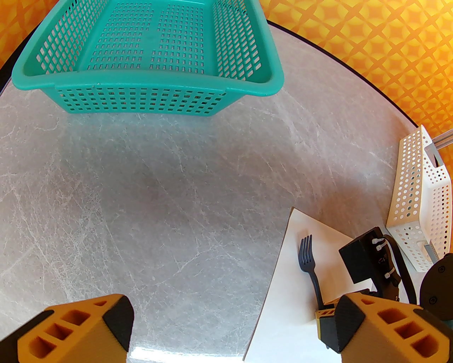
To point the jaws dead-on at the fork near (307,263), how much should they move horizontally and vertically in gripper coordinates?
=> 110 mm right, 124 mm down
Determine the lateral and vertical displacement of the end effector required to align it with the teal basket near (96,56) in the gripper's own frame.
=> 167 mm left, 135 mm up
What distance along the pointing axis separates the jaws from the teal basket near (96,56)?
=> 252 mm
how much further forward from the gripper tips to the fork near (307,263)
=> 137 mm
